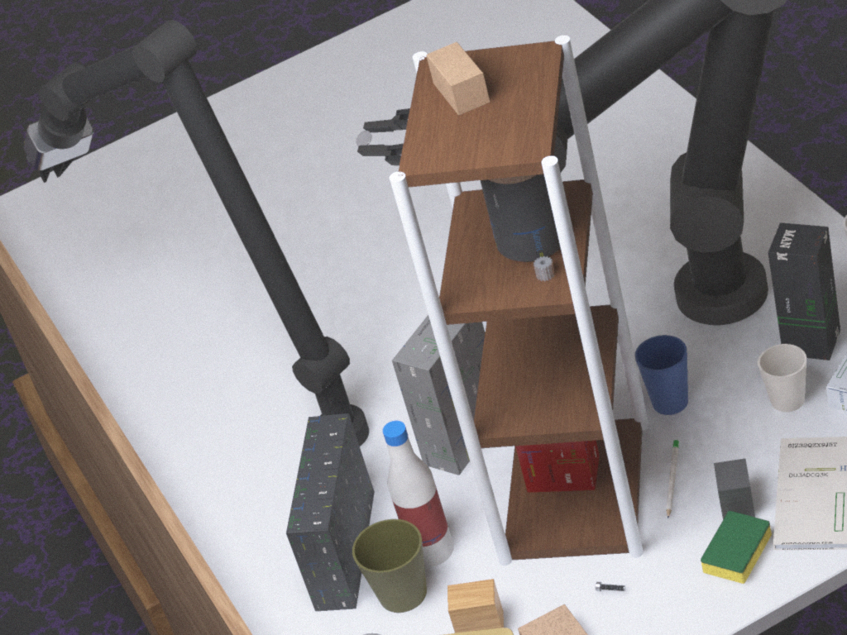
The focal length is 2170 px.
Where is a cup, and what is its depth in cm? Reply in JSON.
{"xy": [393, 563], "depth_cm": 285.7}
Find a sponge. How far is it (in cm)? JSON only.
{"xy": [736, 546], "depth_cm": 275.2}
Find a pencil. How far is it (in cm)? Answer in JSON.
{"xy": [672, 477], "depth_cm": 289.2}
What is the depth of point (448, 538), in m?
2.869
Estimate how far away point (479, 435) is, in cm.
271.0
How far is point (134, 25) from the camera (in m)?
5.424
